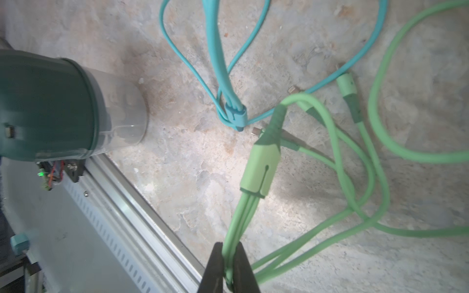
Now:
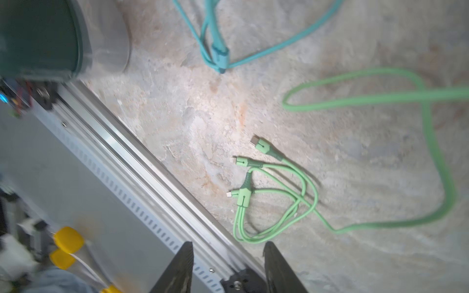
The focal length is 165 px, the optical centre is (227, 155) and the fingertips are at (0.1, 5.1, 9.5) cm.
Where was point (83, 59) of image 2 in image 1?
[99, 137]
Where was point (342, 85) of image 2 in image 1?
[394, 133]
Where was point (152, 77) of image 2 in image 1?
[166, 144]
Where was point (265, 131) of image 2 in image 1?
[296, 194]
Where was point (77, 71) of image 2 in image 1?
[93, 148]
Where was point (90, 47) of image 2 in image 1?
[110, 123]
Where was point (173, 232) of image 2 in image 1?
out of view
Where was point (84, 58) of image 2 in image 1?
[99, 135]
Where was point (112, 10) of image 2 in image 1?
[134, 91]
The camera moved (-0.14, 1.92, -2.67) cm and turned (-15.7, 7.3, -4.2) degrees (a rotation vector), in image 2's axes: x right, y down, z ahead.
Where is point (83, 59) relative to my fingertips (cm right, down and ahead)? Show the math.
Match in image 1: (99, 137)
Lens distortion: small
With the camera's turn undone = (99, 137) rotated by (15.7, -7.3, 4.2) degrees = (51, 70)
Shift in x = 51 - 83 = -32 px
Pixels from centre = 51 - 227 = -176 px
Depth = (focal length · move right - pixels from centre · move ahead) / shift = (165 · (-0.14) - (-176) · (-2.67)) / (-32) = (-23.1 - 469.92) / (-32) = -493.02 / (-32) = 15.4 cm
Right of the camera ≈ -13.5 cm
Down from the camera ≈ -8.4 cm
From the fingertips = (right, down, depth) - fingertips = (-13.5, -8.4, 15.4) - (0.1, 5.1, 9.5) = (-13.6, -13.5, 5.9) cm
Between the fingers? no
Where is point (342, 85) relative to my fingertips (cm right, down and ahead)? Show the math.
Match in image 1: (394, 133)
Lens distortion: small
With the camera's turn undone = (394, 133) rotated by (15.7, -7.3, 4.2) degrees = (367, 101)
Shift in x = 367 - 342 = 25 px
Pixels from centre = 367 - 227 = 140 px
Depth = (focal length · move right - pixels from centre · move ahead) / shift = (165 · (-0.14) - 140 · (-2.67)) / 25 = (-23.1 - (-373.8)) / 25 = 350.7 / 25 = 14.0 cm
Right of the camera ≈ 9.9 cm
Down from the camera ≈ -5.5 cm
From the fingertips = (right, down, depth) - fingertips = (9.9, -5.5, 14.0) - (0.1, 5.1, 9.5) = (9.8, -10.6, 4.5) cm
Between the fingers? no
